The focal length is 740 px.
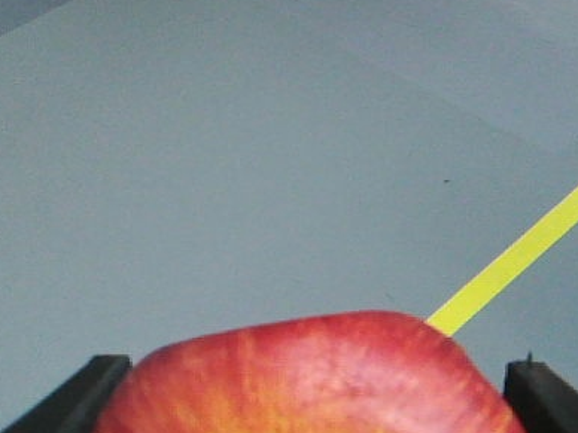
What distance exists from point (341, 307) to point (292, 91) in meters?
0.624

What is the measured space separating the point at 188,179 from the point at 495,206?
63.3 cm

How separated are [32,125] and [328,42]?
0.737 meters

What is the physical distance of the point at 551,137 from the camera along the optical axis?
57.90 inches

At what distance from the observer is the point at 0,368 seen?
1308 mm

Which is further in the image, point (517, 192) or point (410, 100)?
point (410, 100)

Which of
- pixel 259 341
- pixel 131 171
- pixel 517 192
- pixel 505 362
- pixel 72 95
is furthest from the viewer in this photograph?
pixel 72 95

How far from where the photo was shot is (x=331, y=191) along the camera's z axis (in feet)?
4.813

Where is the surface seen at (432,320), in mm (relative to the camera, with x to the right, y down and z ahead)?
(244, 177, 1231)

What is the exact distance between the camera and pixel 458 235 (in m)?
1.339

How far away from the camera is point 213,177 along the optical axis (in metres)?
1.551

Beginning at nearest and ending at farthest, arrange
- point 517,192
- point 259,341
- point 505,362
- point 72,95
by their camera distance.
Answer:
point 259,341
point 505,362
point 517,192
point 72,95

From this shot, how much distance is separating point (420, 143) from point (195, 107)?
1.780ft

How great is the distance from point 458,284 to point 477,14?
0.964 meters

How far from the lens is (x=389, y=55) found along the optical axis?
1.733m

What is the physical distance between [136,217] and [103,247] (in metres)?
0.091

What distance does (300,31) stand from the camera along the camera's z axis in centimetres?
186.3

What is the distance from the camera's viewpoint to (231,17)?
197.7 centimetres

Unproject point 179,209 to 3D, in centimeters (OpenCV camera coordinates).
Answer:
(-22.1, -1.5, 149.5)

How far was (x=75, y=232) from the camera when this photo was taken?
1.507 meters

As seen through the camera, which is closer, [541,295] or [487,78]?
[541,295]

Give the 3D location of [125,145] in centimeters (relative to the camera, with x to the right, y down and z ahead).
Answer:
(-36.7, -16.1, 168.0)

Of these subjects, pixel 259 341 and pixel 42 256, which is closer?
pixel 259 341
